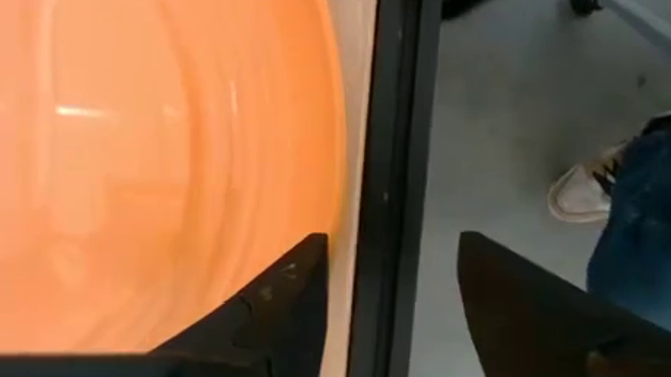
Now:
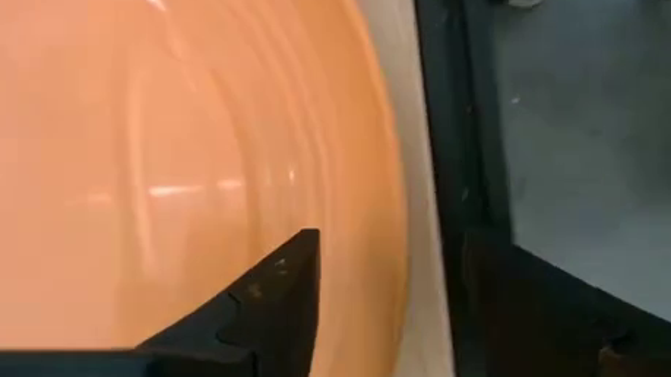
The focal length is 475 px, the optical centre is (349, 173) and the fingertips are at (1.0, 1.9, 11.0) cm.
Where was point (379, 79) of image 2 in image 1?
[334, 80]
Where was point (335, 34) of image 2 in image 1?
[301, 27]
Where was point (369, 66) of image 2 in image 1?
[327, 65]
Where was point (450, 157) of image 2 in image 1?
[380, 161]
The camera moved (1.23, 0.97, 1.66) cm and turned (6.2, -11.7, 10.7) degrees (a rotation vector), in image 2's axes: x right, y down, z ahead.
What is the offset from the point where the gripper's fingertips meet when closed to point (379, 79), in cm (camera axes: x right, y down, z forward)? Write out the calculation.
Same point in image 1: (334, 80)
Lens distortion: small
Without the rotation = (334, 80) rotated by (-6.2, 11.7, -10.7) degrees = (419, 127)
Shift in y = 127 - 79 = 48 px
Pixels from centre = 127 - 173 = -46 px
Depth = (focal length · move down - pixels from centre · move ahead) / shift = (475 · 0.97 - (-46) · 1.66) / 48 = (460.75 - (-76.36)) / 48 = 537.11 / 48 = 11.2 cm
Right of the camera = (x - centre x) · depth / focal length = (379 - 349) · 11.2 / 475 = 0.7 cm
Down from the camera = (y - centre y) · depth / focal length = (79 - 173) · 11.2 / 475 = -2.2 cm
Offset = (right, down, depth) - fingertips = (0.7, -2.2, 11.2) - (1.0, 1.9, 11.0) = (-0.3, -4.1, 0.2) cm
Between the fingers? no
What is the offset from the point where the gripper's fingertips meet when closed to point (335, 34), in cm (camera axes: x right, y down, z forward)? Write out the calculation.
Same point in image 1: (301, 27)
Lens distortion: small
Without the rotation = (301, 27) rotated by (-6.2, 11.7, -10.7) degrees = (377, 84)
Shift in y = 84 - 34 = 50 px
Pixels from centre = 84 - 173 = -89 px
Depth = (focal length · move down - pixels from centre · move ahead) / shift = (475 · 0.97 - (-89) · 1.66) / 50 = (460.75 - (-147.74)) / 50 = 608.49 / 50 = 12.2 cm
Right of the camera = (x - centre x) · depth / focal length = (335 - 349) · 12.2 / 475 = -0.4 cm
Down from the camera = (y - centre y) · depth / focal length = (34 - 173) · 12.2 / 475 = -3.6 cm
Offset = (right, down, depth) - fingertips = (-0.4, -3.6, 12.2) - (1.0, 1.9, 11.0) = (-1.4, -5.5, 1.2) cm
Between the fingers? no
